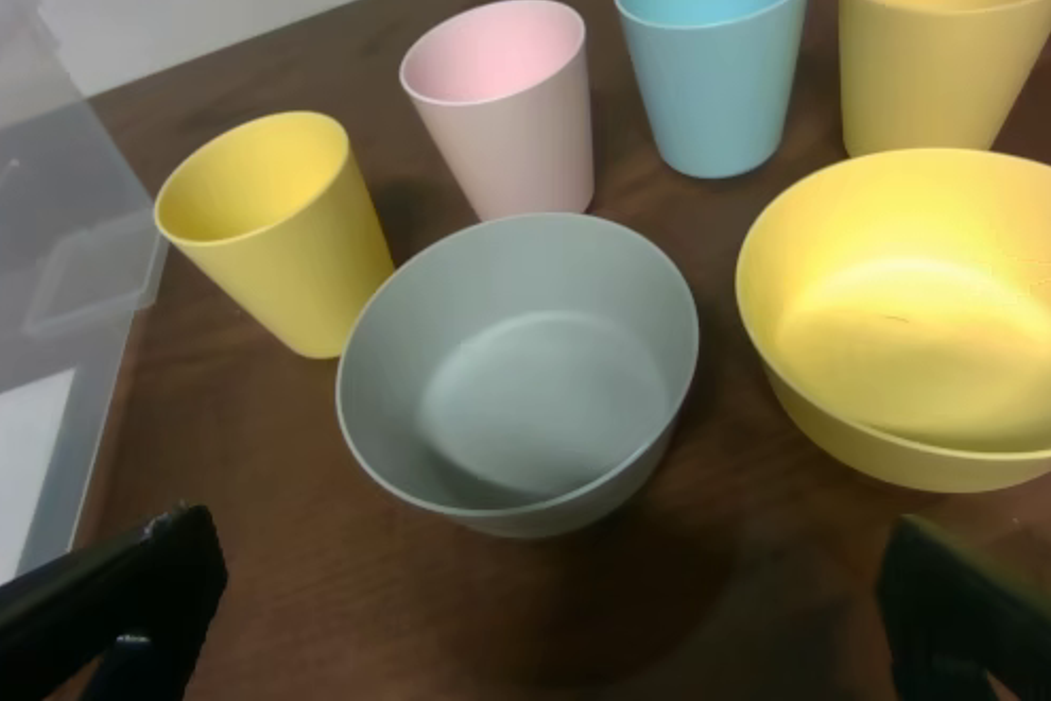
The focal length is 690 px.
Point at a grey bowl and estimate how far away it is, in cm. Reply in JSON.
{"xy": [519, 364], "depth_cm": 27.3}
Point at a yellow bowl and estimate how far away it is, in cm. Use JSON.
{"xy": [973, 306], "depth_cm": 24.3}
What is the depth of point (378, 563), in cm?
23.3
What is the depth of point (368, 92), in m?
0.445
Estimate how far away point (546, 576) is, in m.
0.217
